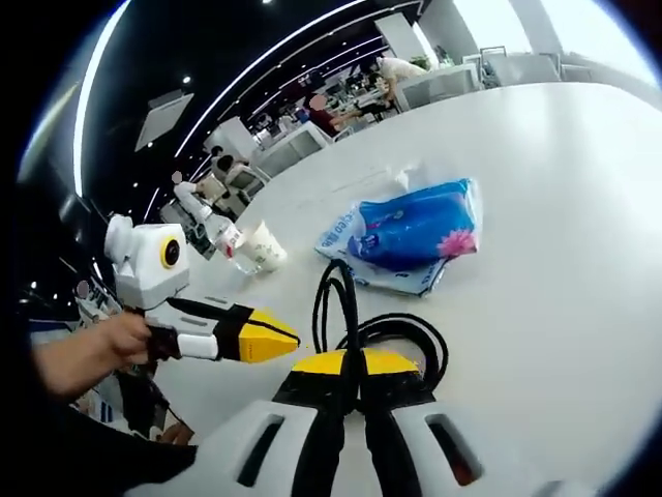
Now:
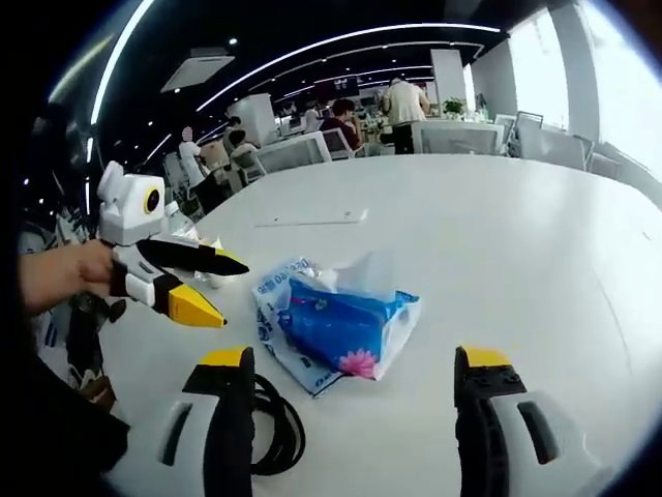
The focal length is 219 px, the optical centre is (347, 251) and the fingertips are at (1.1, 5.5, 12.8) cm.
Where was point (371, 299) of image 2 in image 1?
[444, 184]
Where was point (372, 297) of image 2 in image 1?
[444, 183]
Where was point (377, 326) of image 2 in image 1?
[460, 202]
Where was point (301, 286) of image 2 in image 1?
[376, 204]
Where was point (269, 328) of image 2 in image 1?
[349, 268]
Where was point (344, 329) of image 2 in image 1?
[431, 220]
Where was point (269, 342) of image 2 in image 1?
[357, 276]
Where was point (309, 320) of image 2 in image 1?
[394, 229]
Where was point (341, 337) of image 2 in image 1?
[431, 227]
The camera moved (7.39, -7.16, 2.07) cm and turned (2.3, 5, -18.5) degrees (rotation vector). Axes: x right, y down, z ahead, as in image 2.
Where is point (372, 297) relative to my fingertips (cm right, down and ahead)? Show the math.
In image 1: (444, 183)
Lens distortion: too large to triangulate
Estimated depth: about 18.4 cm
Right of the camera: about 2.2 cm
Down from the camera: about 4.0 cm
Offset = (right, down, depth) - fingertips = (2.2, 4.0, 18.4) - (1.1, 5.5, 12.8) = (1.1, -1.5, 5.6) cm
Between the fingers? no
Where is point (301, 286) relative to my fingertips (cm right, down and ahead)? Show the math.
In image 1: (376, 204)
Lens distortion: small
Without the rotation = (376, 204) rotated by (-2.3, -5, 18.5) degrees = (369, 222)
Shift in x = 369 - 301 = 68 px
Pixels from centre = 369 - 347 = 22 px
Depth = (focal length * move right - pixels from centre * move ahead) / shift = (219 * 7.39 - 22 * 2.07) / 68 = (1618.41 - 45.54) / 68 = 1572.87 / 68 = 23.1 cm
Right of the camera = (x - centre x) * depth / focal length = (301 - 347) * 23.1 / 219 = -4.9 cm
Down from the camera = (y - centre y) * depth / focal length = (286 - 251) * 23.1 / 219 = 3.7 cm
Offset = (right, down, depth) - fingertips = (-4.9, 3.7, 23.1) - (1.1, 5.5, 12.8) = (-6.0, -1.8, 10.3) cm
Between the fingers? no
